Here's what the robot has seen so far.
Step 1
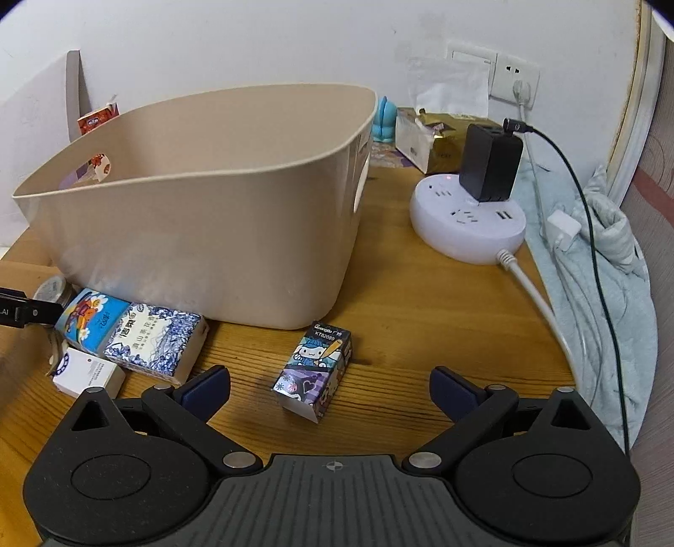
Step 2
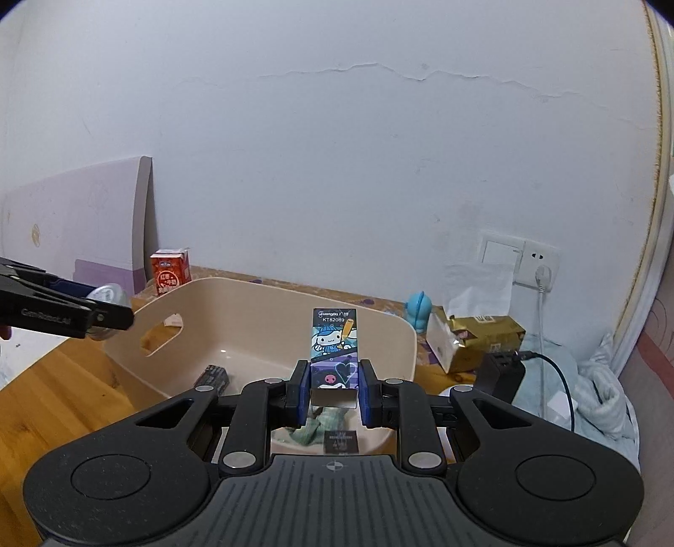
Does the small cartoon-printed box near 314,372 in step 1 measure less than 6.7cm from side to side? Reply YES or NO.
YES
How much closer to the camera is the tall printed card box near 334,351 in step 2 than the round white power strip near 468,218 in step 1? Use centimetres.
10.5cm
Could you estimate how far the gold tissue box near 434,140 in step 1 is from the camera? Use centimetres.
31.6cm
